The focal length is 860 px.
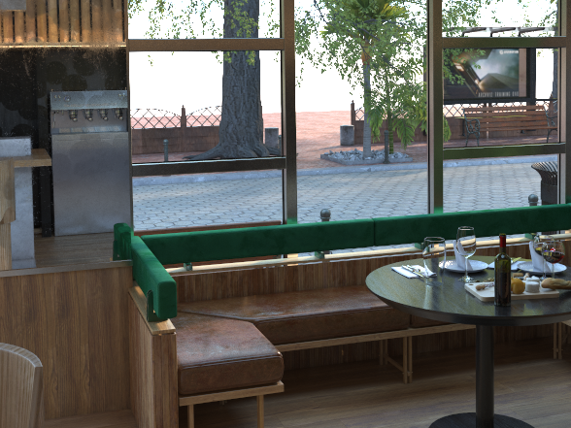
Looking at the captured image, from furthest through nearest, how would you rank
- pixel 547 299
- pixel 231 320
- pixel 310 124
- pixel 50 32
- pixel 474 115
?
pixel 474 115 > pixel 310 124 > pixel 231 320 > pixel 50 32 > pixel 547 299

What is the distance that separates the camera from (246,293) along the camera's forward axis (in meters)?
4.98

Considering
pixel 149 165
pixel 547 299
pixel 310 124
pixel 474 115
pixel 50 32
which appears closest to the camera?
pixel 547 299

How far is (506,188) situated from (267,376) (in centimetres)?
241

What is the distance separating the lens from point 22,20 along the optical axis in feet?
13.6

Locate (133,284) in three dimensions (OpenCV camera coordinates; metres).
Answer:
(-0.79, 0.37, 4.57)

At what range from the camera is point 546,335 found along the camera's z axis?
18.6ft

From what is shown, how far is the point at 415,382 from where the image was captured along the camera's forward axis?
16.1ft

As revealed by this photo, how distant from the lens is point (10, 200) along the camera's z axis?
4262 mm

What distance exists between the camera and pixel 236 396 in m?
3.96

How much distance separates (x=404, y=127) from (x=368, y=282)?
158 centimetres

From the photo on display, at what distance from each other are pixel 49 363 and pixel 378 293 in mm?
1748

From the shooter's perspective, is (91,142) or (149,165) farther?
(149,165)

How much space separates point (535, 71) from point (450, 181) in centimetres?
93

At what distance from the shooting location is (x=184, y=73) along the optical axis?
4.86m

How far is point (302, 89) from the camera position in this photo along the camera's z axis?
5.10 meters

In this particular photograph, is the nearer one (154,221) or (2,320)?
(2,320)

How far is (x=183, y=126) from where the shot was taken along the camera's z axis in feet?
16.1

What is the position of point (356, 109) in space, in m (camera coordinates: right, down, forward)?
(0.44, -0.64, 5.22)

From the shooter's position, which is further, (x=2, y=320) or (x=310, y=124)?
(x=310, y=124)

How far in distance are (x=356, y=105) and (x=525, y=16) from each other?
1307 millimetres

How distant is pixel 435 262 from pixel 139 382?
1.53 metres

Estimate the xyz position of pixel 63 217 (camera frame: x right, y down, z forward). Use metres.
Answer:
(-1.11, 0.02, 4.36)
